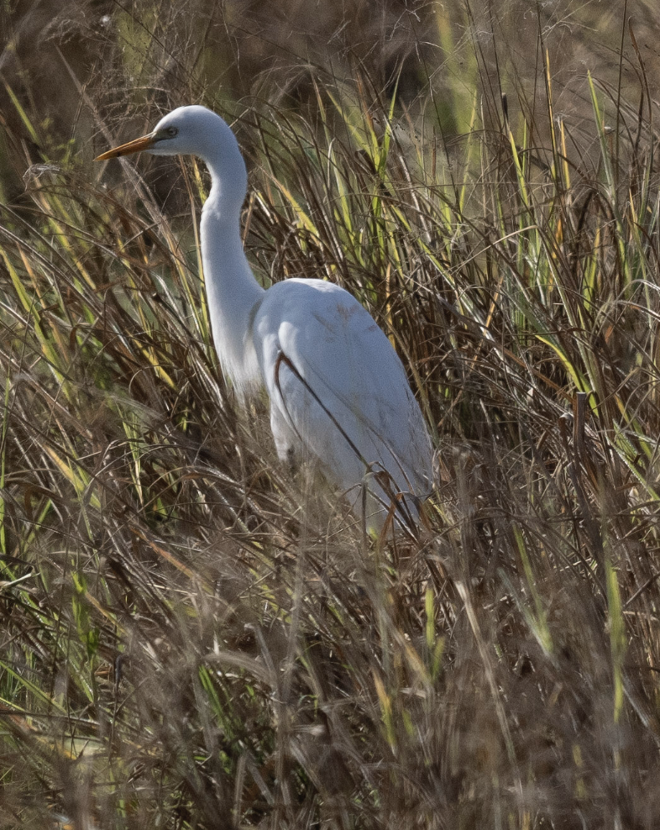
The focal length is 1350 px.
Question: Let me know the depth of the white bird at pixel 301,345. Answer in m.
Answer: The picture puts the white bird at pixel 301,345 at a depth of 1.62 m.

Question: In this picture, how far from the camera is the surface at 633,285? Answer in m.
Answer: The camera is separated from the surface at 633,285 by 1.57 m.

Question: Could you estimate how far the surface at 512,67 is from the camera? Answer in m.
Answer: The range from the camera to the surface at 512,67 is 1.66 m.

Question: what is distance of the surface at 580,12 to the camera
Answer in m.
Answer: The camera sees the surface at 580,12 at a depth of 1.58 m.

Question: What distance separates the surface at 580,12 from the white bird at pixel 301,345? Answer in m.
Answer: The real-world distance between the surface at 580,12 and the white bird at pixel 301,345 is approximately 0.51 m.

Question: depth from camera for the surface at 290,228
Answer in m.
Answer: The surface at 290,228 has a depth from the camera of 1.74 m.

